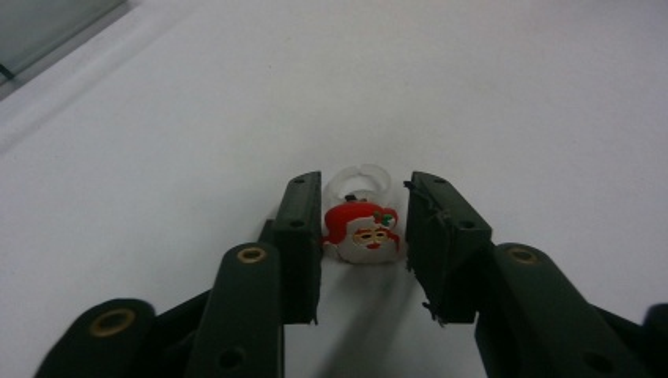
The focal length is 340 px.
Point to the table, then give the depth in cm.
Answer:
[512, 103], 13.2 cm

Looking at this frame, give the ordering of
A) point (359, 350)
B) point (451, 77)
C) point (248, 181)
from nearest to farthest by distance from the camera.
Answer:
1. point (359, 350)
2. point (248, 181)
3. point (451, 77)

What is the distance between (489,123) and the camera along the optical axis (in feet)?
0.421

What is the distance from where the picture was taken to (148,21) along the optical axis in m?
0.155

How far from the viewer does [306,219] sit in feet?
0.245

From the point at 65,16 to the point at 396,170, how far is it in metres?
0.146

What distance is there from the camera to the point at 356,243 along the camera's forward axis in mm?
95

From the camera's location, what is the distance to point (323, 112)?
0.429 ft

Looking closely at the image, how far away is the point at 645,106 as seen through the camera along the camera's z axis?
0.131 metres

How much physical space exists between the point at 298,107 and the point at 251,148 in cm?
2.5

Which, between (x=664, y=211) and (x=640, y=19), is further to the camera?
(x=640, y=19)

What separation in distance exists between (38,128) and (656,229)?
221 millimetres

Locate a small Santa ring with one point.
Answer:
(361, 222)

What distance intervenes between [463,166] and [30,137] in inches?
6.31

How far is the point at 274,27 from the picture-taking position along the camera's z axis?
0.499 feet

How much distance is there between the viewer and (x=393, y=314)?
0.325ft

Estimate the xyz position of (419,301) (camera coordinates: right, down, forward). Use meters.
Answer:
(0.026, 0.033, 0.100)

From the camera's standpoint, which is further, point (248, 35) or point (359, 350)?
point (248, 35)

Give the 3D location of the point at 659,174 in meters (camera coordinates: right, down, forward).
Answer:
(0.114, -0.005, 0.118)
